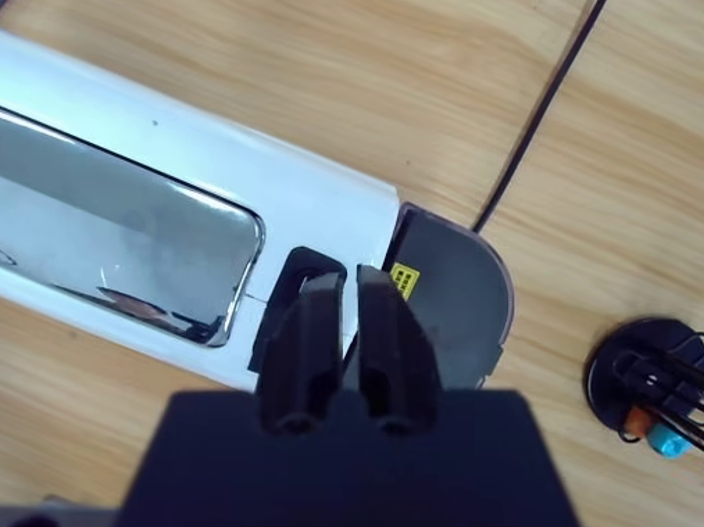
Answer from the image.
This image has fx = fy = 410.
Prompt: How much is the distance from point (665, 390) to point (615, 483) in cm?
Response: 10.9 centimeters

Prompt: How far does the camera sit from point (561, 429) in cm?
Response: 37.3 centimeters

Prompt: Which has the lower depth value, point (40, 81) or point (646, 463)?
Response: point (40, 81)

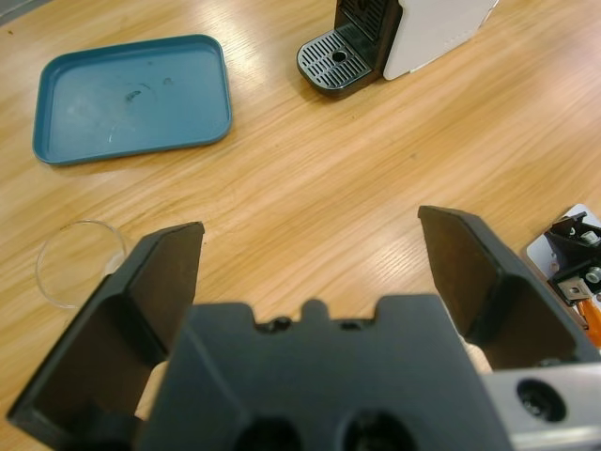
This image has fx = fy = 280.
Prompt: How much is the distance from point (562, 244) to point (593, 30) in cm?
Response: 42.8 centimeters

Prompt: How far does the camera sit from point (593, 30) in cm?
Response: 43.3 centimeters

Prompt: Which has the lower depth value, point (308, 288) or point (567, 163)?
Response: point (308, 288)

